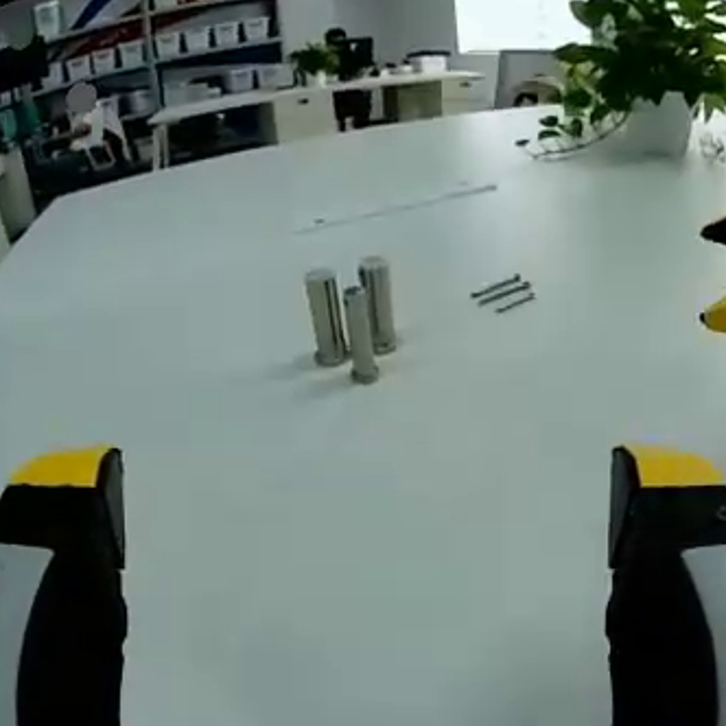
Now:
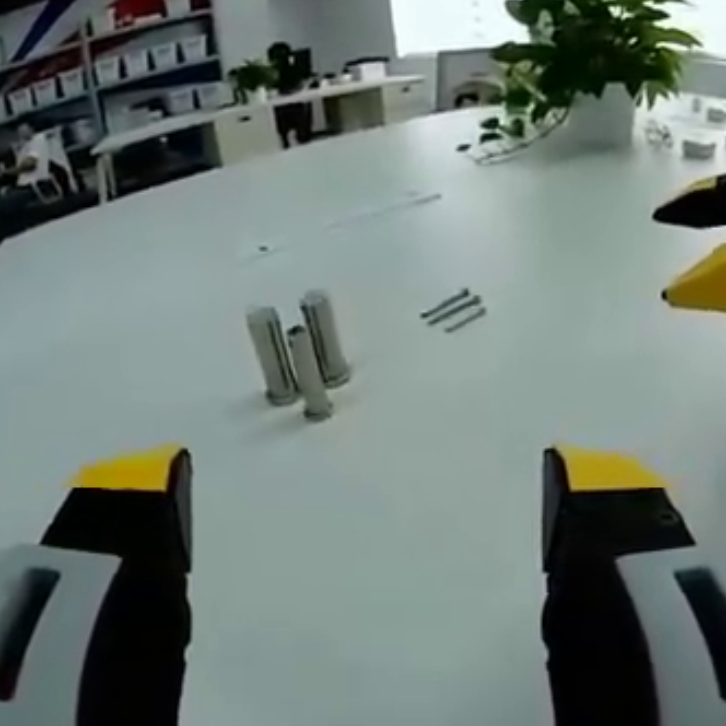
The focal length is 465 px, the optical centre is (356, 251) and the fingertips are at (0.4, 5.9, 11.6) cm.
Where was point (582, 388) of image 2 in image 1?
[625, 382]
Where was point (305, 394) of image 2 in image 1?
[354, 357]
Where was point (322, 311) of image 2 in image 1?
[379, 277]
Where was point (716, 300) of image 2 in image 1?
out of view
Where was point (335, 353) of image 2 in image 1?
[387, 320]
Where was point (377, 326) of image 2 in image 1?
[428, 301]
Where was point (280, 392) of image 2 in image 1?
[329, 353]
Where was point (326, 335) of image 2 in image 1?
[380, 302]
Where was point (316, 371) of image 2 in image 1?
[368, 334]
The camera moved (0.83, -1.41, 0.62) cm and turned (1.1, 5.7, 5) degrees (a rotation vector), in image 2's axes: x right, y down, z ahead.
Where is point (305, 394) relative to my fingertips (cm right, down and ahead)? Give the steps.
Same point in image 1: (354, 357)
Lens distortion: too large to triangulate
Depth: about 27.4 cm
Right of the camera: about -3.1 cm
Down from the camera: about 8.8 cm
From the fingertips = (right, down, depth) - fingertips = (-3.1, 8.8, 27.4) - (0.4, 5.9, 11.6) = (-3.5, 2.9, 15.8) cm
Between the fingers? no
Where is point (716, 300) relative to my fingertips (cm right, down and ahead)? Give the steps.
Same point in image 1: out of view, so can't triangulate
Depth: about 15.2 cm
Right of the camera: about 15.2 cm
Down from the camera: about 2.1 cm
From the fingertips = (right, down, depth) - fingertips = (15.2, 2.1, 15.2) - (0.4, 5.9, 11.6) = (14.8, -3.8, 3.6) cm
Between the fingers? no
